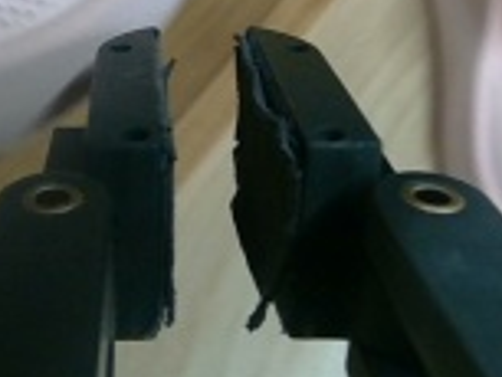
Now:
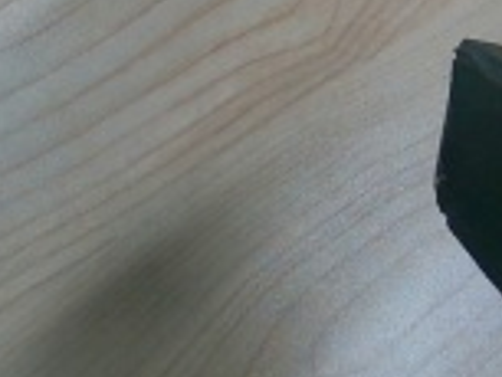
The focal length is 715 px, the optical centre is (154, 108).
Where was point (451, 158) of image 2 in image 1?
on the gripper
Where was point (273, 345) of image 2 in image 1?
out of view
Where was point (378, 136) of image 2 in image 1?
out of view
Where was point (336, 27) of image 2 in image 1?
out of view
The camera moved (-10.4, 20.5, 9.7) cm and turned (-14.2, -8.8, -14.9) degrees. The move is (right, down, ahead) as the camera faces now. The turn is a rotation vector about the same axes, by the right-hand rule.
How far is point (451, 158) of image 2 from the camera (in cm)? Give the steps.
In image 1: it moves with the camera, so can't triangulate
Estimated depth ≈ 10.4 cm
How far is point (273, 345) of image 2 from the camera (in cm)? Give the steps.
In image 1: out of view, so can't triangulate
Estimated depth ≈ 14.0 cm
